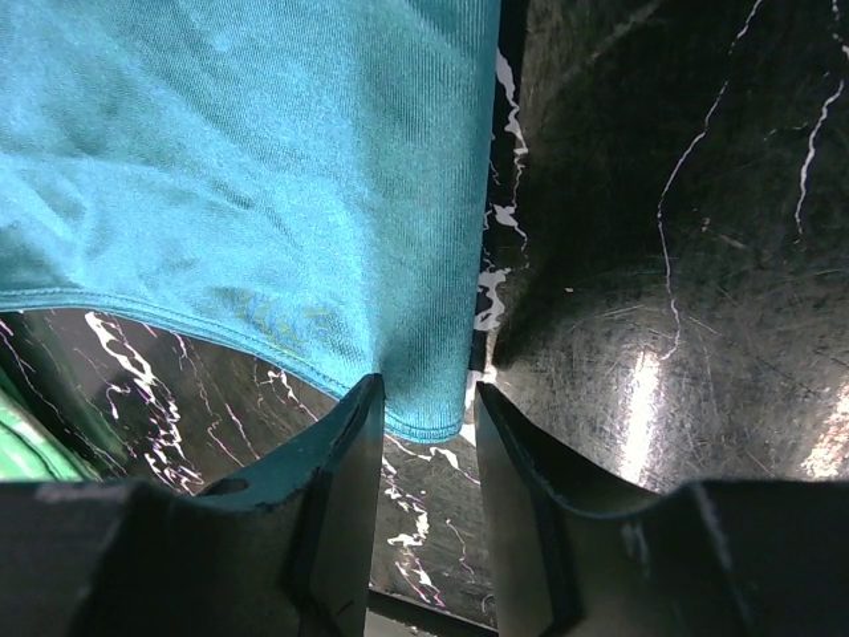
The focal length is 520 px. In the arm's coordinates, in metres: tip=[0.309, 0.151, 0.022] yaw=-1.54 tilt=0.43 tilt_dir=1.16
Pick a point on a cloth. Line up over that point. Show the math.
Cloth: pixel (252, 175)
Spot straight below the gripper: (426, 386)
Gap right in the picture ~ -0.050 m
Gap up in the picture ~ 0.055 m
Picture right, in the arm's axes = (cos(yaw), sin(yaw)) = (cos(-1.54), sin(-1.54)) = (0.031, -1.000)
Picture up, in the arm's axes = (-sin(yaw), cos(yaw)) = (1.000, 0.031)
Move = gap right * picture right + gap up * picture up = -0.050 * (0.031, -1.000) + 0.055 * (1.000, 0.031) = (0.053, 0.052) m
Goal = tip + move = (0.309, 0.151) + (0.053, 0.052) = (0.362, 0.203) m
Length of the move = sqrt(0.053**2 + 0.052**2) = 0.074 m
Lined up to begin with (within 0.02 m)? 0.074 >= 0.02, so no
